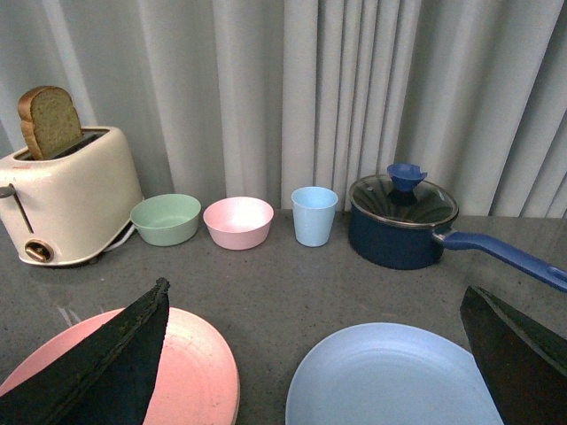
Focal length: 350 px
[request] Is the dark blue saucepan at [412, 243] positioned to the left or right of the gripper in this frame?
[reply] right
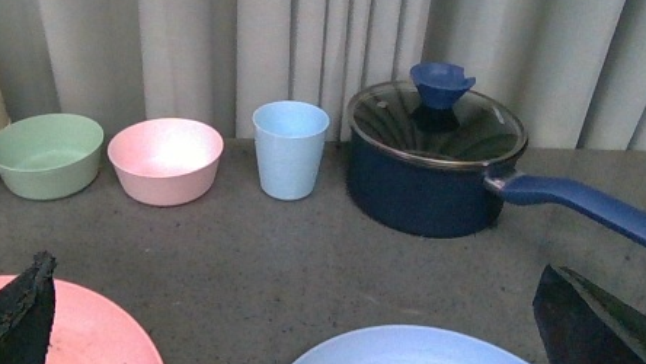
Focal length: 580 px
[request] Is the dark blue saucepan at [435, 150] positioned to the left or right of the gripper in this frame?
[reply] right
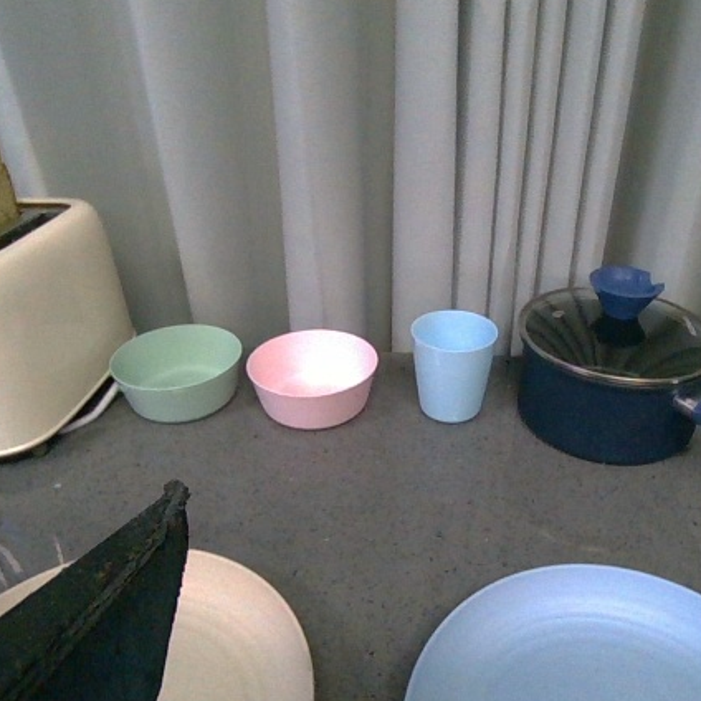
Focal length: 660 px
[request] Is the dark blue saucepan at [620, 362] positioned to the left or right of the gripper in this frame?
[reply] right
